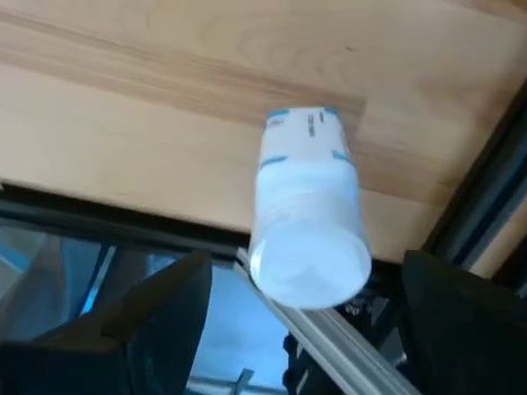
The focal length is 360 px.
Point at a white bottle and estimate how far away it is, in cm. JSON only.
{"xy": [309, 256], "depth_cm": 11.2}
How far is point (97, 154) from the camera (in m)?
0.192
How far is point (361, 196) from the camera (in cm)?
19.9
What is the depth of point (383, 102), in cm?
16.7
